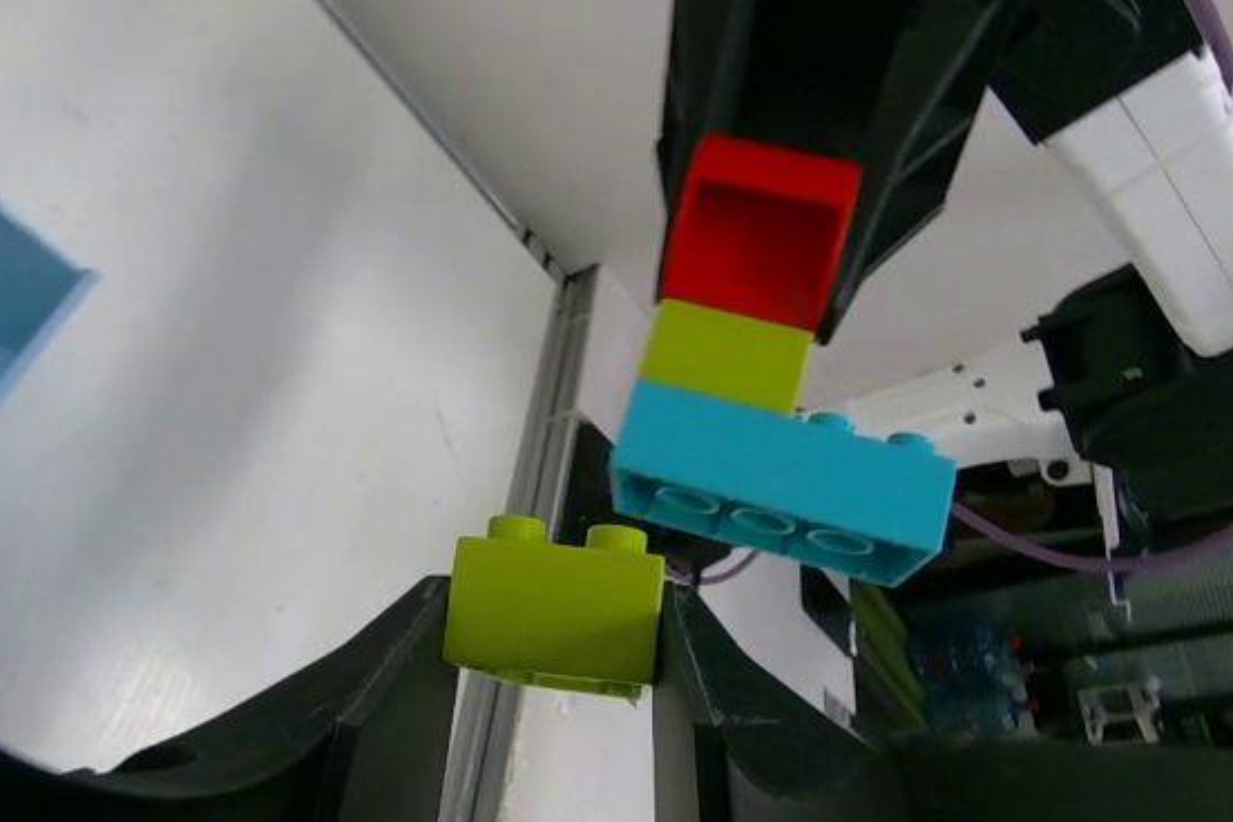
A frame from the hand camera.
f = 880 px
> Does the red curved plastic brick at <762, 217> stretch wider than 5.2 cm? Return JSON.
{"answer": false}
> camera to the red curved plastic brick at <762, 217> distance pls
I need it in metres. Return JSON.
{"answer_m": 0.170}
